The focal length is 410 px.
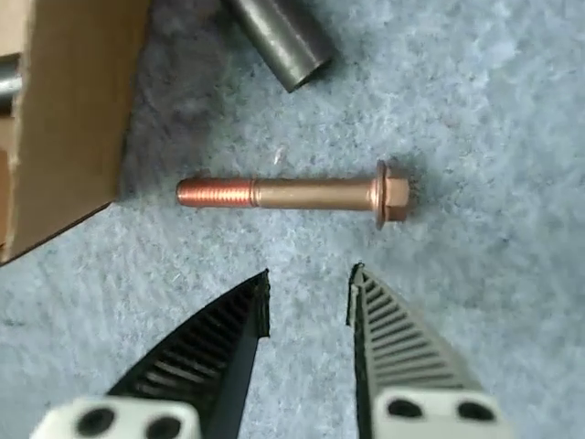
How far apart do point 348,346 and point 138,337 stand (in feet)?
0.285

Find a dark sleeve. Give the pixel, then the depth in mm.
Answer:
(279, 36), 108 mm

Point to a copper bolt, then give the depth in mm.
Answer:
(292, 193), 131 mm

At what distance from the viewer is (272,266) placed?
0.488ft

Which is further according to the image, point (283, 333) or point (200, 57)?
point (283, 333)

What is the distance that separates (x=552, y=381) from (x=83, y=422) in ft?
0.485

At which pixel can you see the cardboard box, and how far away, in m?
(64, 118), 0.107 m

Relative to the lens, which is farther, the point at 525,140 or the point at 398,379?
the point at 525,140

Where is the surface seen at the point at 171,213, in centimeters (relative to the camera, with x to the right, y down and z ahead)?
(-4.4, -0.2, 14.9)

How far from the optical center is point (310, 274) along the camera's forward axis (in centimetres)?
14.7

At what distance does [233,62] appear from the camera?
128 mm

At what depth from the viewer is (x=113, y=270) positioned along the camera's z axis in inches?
6.39

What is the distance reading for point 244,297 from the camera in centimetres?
11.9

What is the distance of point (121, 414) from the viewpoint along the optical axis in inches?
2.86

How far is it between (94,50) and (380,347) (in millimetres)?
105

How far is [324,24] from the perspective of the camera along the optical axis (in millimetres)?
119

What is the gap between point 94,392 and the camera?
0.188 meters

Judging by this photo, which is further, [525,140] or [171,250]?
[171,250]

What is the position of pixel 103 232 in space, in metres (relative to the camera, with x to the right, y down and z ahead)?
(-0.072, 0.005, 0.157)

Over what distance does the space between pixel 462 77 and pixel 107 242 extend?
5.34 inches
